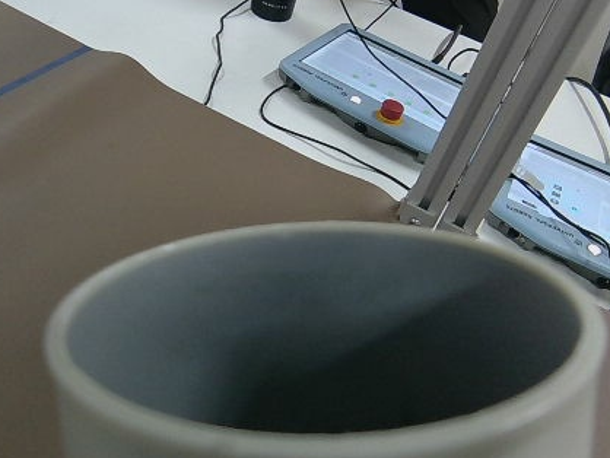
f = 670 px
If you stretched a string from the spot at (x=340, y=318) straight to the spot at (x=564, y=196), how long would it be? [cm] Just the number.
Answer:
75.9
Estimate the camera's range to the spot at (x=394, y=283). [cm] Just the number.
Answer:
15.6
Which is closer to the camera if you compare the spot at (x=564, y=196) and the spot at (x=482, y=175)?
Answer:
spot at (x=482, y=175)
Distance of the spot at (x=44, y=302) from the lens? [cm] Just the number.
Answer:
44.7
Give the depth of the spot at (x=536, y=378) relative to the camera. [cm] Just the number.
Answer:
13.7
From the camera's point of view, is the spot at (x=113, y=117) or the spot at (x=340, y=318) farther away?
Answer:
spot at (x=113, y=117)
